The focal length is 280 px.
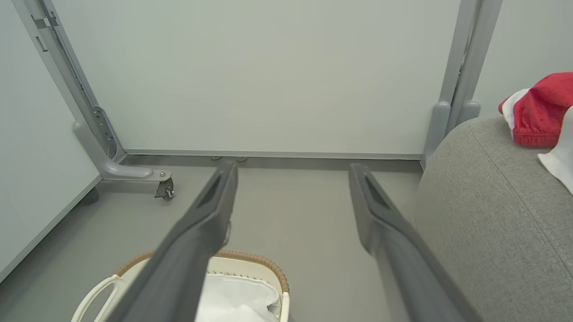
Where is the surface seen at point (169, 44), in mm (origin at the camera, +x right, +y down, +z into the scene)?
(-295, -295, 683)

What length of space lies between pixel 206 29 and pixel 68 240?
0.664m

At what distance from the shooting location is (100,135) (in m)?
0.846

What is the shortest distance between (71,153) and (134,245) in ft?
0.968

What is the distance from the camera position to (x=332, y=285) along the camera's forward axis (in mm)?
576

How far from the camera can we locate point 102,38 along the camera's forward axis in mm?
696

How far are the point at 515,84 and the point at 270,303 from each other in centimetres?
70.9

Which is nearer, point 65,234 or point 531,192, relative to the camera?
point 531,192

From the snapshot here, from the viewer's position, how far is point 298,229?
2.282 feet

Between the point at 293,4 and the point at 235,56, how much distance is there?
0.187m

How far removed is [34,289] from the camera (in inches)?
24.53

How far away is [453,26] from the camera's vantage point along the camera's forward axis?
0.580 metres

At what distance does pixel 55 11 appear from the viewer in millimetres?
664

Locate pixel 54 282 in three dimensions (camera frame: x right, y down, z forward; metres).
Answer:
(-0.540, 0.284, 0.634)

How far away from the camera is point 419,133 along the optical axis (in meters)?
0.736

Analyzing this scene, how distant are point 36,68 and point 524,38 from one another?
108.5cm

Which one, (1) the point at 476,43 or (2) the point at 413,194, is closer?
(1) the point at 476,43

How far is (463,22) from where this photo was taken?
0.575 meters

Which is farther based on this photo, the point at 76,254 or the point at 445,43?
the point at 76,254

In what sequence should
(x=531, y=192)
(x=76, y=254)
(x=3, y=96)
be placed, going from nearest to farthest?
(x=531, y=192), (x=3, y=96), (x=76, y=254)

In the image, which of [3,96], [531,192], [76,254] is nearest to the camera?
[531,192]

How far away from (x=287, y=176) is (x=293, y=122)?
0.179 meters

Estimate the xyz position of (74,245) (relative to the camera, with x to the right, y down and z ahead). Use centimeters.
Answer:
(-55.3, 22.2, 71.6)
